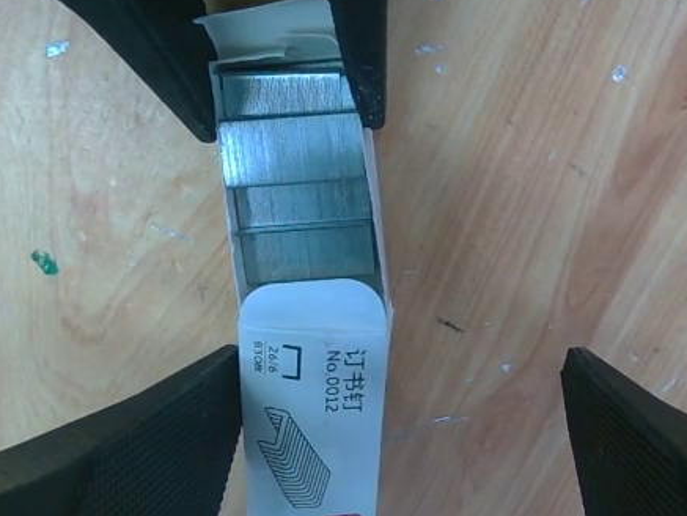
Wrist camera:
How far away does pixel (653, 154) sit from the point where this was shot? Approximately 0.138 m.
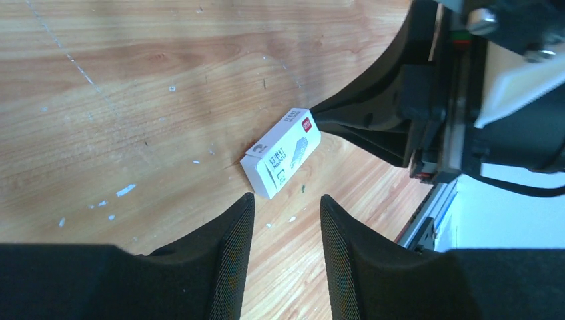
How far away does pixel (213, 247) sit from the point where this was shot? Approximately 0.078 m.
